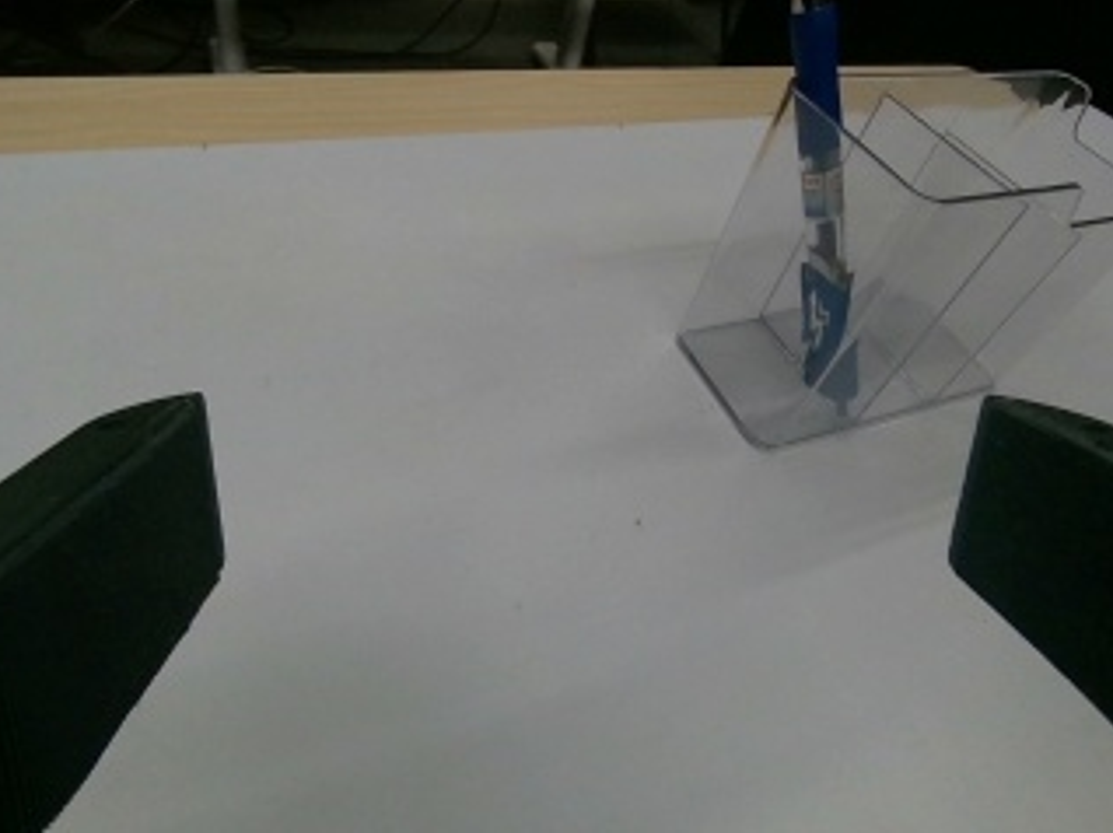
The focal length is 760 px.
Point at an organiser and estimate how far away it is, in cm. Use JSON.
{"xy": [995, 215], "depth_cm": 19.7}
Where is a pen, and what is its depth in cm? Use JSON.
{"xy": [827, 264], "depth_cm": 21.7}
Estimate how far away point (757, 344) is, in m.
0.250
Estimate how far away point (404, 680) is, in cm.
18.7
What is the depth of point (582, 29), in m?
1.657
